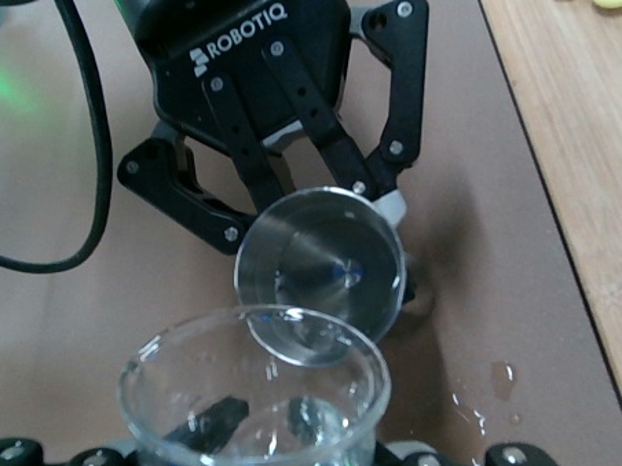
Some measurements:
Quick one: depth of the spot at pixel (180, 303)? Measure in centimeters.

Roughly 33.5 centimeters.

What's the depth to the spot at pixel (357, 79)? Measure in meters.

Roughly 0.334 meters.

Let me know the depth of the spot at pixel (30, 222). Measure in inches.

Roughly 18.7 inches.

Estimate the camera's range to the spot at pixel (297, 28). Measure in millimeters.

Roughly 176 millimeters.

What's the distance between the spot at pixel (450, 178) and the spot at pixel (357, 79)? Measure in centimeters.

Roughly 10.3 centimeters.

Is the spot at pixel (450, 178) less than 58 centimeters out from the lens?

Yes.

